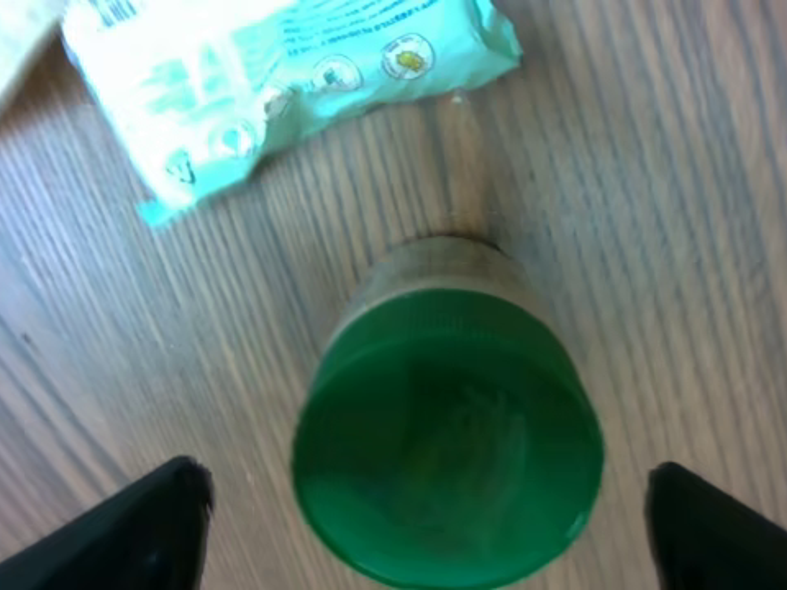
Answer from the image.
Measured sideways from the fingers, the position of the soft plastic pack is 58 mm left.
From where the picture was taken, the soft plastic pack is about 141 mm away.
